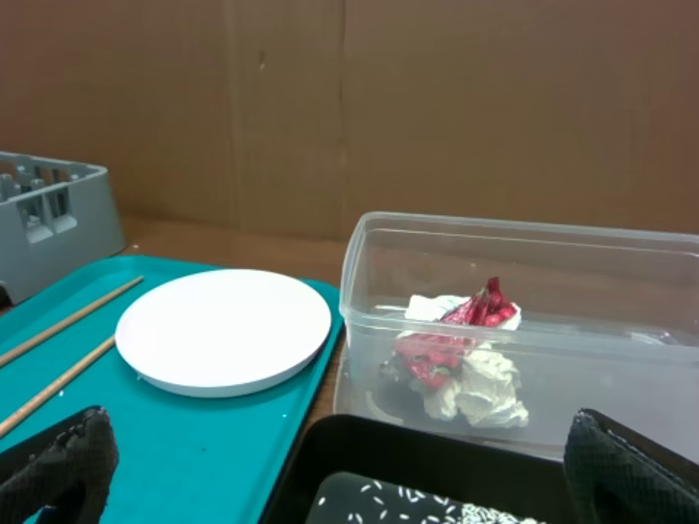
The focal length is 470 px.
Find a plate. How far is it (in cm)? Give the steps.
Position in the image: (223, 329)
Edge pixels: (117, 333), (328, 333)
Span in pixels = 328 - 117 = 211 px
Real span ≈ 17.8 cm
Distance from the camera = focal length × real span / span in pixels = 470 × 17.8 / 211 = 39.6 cm
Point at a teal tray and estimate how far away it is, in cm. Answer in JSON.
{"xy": [204, 446], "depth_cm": 31.8}
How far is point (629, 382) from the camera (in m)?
0.282
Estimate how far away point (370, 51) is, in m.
0.538
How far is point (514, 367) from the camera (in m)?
0.290
